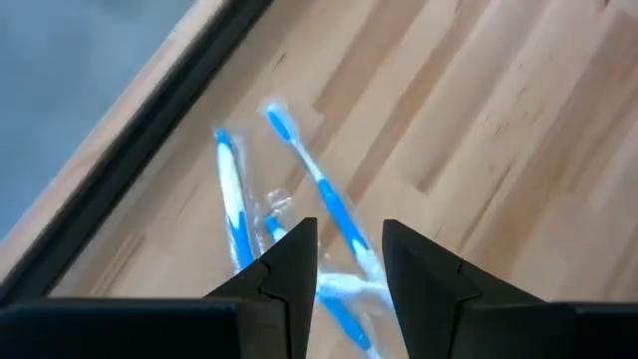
1. Is the separation between the toothbrushes seen at (338, 210) and the tool tip below 6 cm? Return a boolean.
false
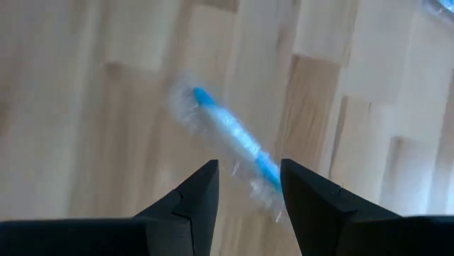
2. Is the separation between the wrapped blue toothbrush seen at (230, 138) and the tool tip below 9 cm? Return a boolean.
true
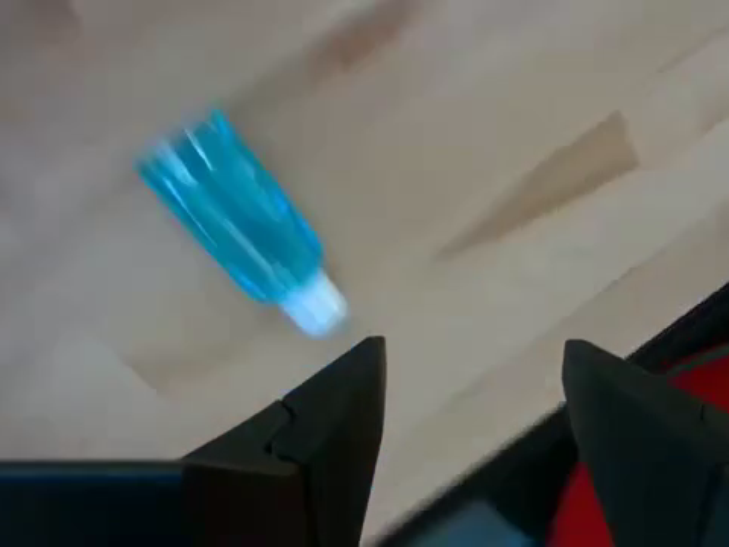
3. Is the separation between the loose teal tube and the tool tip below 23 cm? Return a boolean.
true
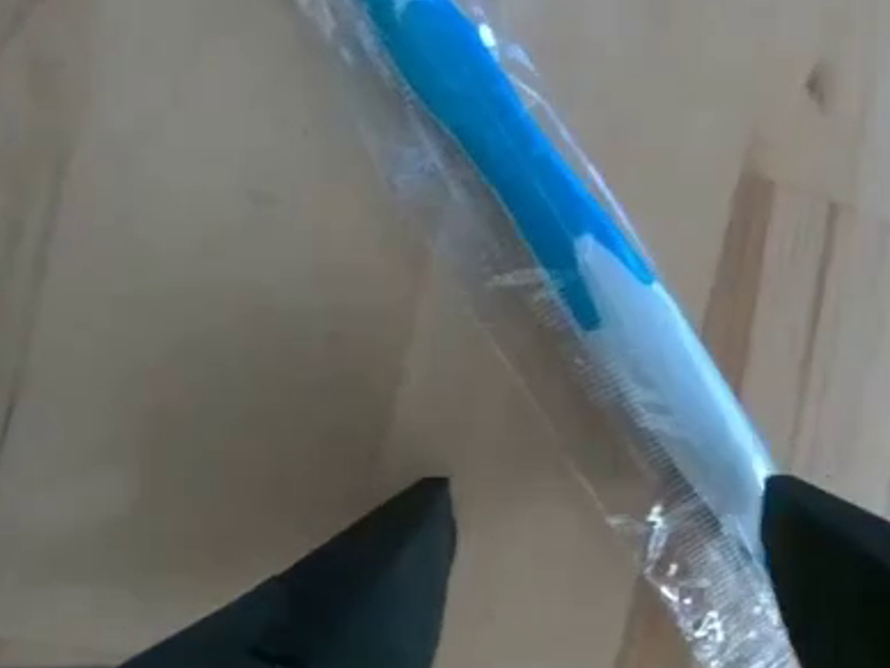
4. Is the separation between the wrapped blue toothbrush seen at (556, 311) and the tool tip below 4 cm? Return a boolean.
true
